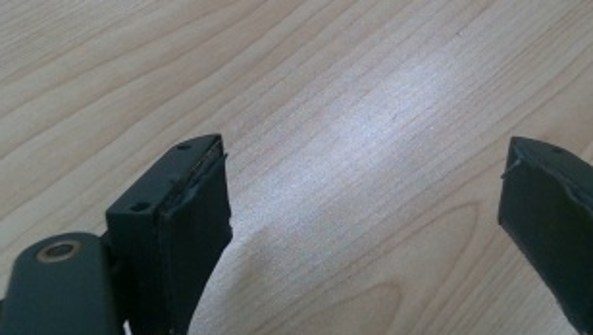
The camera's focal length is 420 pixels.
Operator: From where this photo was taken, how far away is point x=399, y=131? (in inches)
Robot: Roughly 5.9 in.
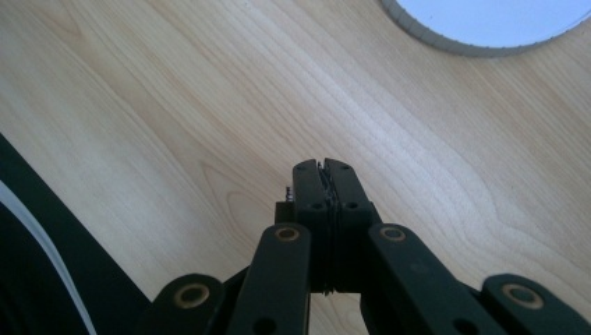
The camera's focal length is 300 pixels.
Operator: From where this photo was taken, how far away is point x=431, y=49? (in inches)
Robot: Roughly 8.3 in.
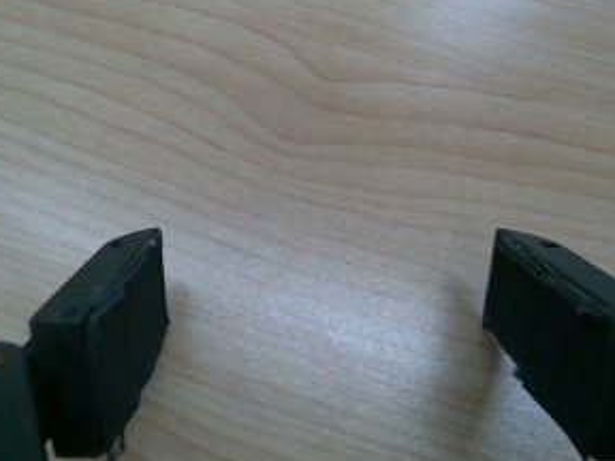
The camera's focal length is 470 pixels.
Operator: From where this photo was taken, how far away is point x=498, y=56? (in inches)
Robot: Roughly 5.7 in.
